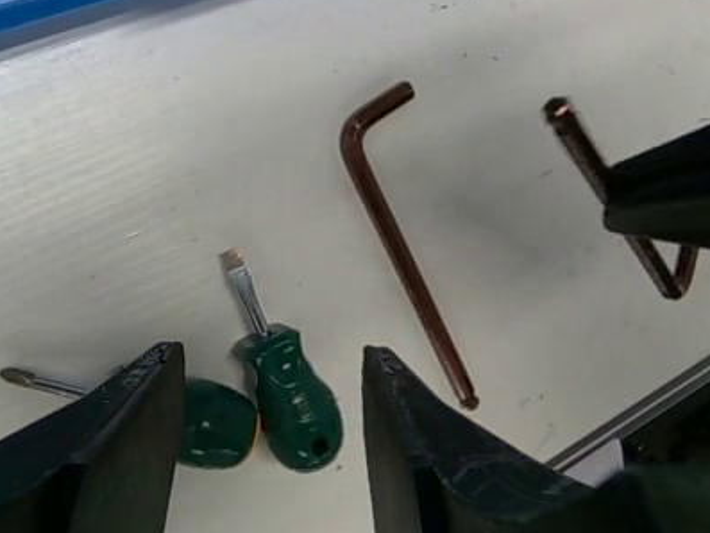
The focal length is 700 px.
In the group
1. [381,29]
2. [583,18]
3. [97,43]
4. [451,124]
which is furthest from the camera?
[583,18]

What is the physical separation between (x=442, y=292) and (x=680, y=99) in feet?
0.562

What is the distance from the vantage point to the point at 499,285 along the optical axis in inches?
13.91

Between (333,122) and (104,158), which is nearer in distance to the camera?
(104,158)

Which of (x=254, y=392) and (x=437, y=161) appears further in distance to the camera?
(x=437, y=161)

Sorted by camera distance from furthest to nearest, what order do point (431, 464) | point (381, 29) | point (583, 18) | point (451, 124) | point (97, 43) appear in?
1. point (583, 18)
2. point (451, 124)
3. point (381, 29)
4. point (97, 43)
5. point (431, 464)

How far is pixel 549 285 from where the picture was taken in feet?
1.212

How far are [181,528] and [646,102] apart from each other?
0.309 meters

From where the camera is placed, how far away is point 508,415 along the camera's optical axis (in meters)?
0.375

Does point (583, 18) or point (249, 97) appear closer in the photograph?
point (249, 97)

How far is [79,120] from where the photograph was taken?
0.245 metres

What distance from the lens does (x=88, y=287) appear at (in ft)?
0.845

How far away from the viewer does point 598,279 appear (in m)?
0.385

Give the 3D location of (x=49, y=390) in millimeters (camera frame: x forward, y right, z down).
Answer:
(255, -116, 47)

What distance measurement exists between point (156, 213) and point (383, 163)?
101 mm

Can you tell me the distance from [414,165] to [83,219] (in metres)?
0.143

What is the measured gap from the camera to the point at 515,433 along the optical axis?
38.1 cm

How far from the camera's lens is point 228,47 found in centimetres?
26.5

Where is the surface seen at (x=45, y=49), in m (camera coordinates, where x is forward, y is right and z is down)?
(0.235, -0.107, -0.075)

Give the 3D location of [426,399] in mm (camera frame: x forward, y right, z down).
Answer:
(110, 11, 21)

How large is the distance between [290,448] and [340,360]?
0.170 ft

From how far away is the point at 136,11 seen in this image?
0.247 m

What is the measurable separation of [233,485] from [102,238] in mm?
125
